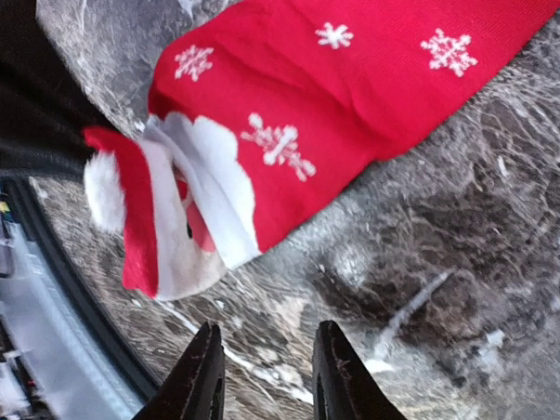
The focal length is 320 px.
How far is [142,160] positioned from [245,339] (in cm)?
9.1

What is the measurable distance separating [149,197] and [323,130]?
0.193ft

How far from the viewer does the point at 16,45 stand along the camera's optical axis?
6.1cm

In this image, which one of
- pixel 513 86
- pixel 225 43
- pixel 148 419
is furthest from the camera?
pixel 225 43

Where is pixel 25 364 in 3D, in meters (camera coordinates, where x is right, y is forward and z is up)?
(-0.544, 0.474, -0.334)

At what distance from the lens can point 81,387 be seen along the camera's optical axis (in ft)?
0.907

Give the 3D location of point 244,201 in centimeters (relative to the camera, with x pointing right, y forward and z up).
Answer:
(-1.2, 10.5, 0.3)

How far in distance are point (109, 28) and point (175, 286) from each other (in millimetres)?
154

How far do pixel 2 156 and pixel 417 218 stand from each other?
0.155 m

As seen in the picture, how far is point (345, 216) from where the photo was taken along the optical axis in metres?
0.106

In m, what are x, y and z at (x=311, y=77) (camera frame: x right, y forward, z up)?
(0.010, 0.091, 0.040)

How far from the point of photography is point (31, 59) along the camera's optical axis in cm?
6.7

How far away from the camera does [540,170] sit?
0.073 meters

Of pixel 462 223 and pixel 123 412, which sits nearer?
pixel 462 223

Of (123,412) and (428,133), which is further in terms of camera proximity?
(123,412)

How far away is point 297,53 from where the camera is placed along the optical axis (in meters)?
0.092

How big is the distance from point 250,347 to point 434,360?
81 mm

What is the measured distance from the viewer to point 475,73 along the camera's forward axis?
0.075 meters

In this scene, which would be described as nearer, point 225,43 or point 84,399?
point 225,43

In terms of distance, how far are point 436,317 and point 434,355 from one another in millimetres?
16

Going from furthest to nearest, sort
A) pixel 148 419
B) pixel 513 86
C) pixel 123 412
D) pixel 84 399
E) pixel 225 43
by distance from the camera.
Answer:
pixel 84 399 → pixel 123 412 → pixel 225 43 → pixel 513 86 → pixel 148 419

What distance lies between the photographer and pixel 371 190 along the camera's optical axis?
3.92 inches

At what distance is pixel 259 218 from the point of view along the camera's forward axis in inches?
4.11
